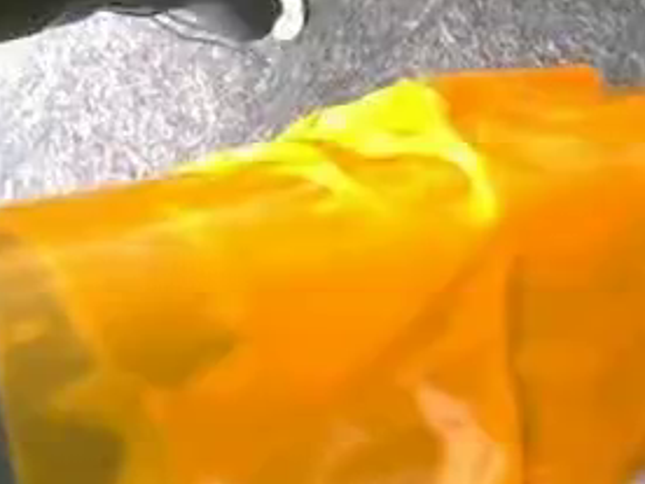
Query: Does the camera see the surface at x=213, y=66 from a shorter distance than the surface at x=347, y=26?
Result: no
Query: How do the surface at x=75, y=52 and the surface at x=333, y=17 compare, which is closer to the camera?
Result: the surface at x=333, y=17
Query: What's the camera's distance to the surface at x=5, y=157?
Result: 1.443 m
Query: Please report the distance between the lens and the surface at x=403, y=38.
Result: 0.851 m
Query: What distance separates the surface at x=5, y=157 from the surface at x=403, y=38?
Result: 0.784 m
